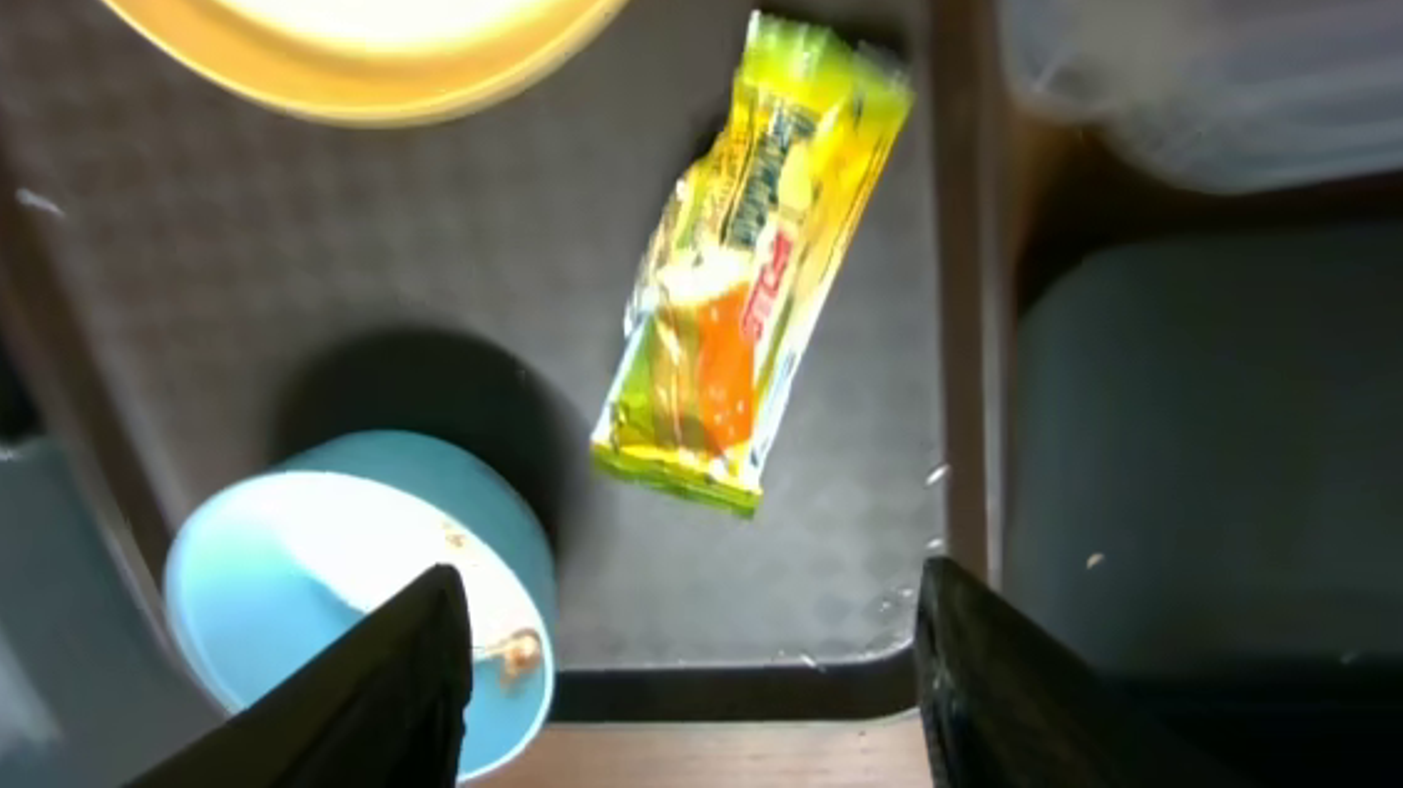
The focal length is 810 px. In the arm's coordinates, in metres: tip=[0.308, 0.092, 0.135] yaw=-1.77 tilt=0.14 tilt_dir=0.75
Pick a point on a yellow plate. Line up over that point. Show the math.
Yellow plate: pixel (364, 16)
Spot straight below the gripper: (737, 300)
Error right in the picture ≈ -0.099 m
Error up in the picture ≈ 0.073 m
Picture right, in the arm's axes = (cos(yaw), sin(yaw)) = (cos(-1.77), sin(-1.77)) = (-0.198, -0.980)
Picture up, in the arm's axes = (-sin(yaw), cos(yaw)) = (0.980, -0.198)
Move = error right × picture right + error up × picture up = -0.099 × (-0.198, -0.980) + 0.073 × (0.980, -0.198) = (0.091, 0.083) m
Target = tip + move = (0.308, 0.092) + (0.091, 0.083) = (0.399, 0.175) m
Distance to move = √(0.091² + 0.083²) = 0.123 m
Lined up before moving (within 0.02 m)? 0.123 ≥ 0.02, so no
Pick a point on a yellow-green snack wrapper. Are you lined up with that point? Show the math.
Yellow-green snack wrapper: pixel (747, 329)
Spot straight below the gripper: (737, 300)
Error right in the picture ≈ 0.003 m
Error up in the picture ≈ -0.009 m
Picture right, in the arm's axes = (cos(yaw), sin(yaw)) = (cos(-1.77), sin(-1.77)) = (-0.198, -0.980)
Picture up, in the arm's axes = (-sin(yaw), cos(yaw)) = (0.980, -0.198)
Move = error right × picture right + error up × picture up = 0.003 × (-0.198, -0.980) + (-0.009) × (0.980, -0.198) = (-0.009, -0.001) m
Target = tip + move = (0.308, 0.092) + (-0.009, -0.001) = (0.299, 0.091) m
Distance to move = √((-0.009)² + (-0.001)²) = 0.009 m
Lined up (within 0.02 m)? 0.009 < 0.02, so yes
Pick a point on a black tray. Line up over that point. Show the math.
Black tray: pixel (1247, 463)
Spot straight below the gripper: (737, 300)
Error right in the picture ≈ 0.145 m
Error up in the picture ≈ -0.046 m
Picture right, in the arm's axes = (cos(yaw), sin(yaw)) = (cos(-1.77), sin(-1.77)) = (-0.198, -0.980)
Picture up, in the arm's axes = (-sin(yaw), cos(yaw)) = (0.980, -0.198)
Move = error right × picture right + error up × picture up = 0.145 × (-0.198, -0.980) + (-0.046) × (0.980, -0.198) = (-0.074, -0.133) m
Target = tip + move = (0.308, 0.092) + (-0.074, -0.133) = (0.234, -0.041) m
Distance to move = √((-0.074)² + (-0.133)²) = 0.152 m
Lined up before moving (within 0.02 m)? 0.152 ≥ 0.02, so no
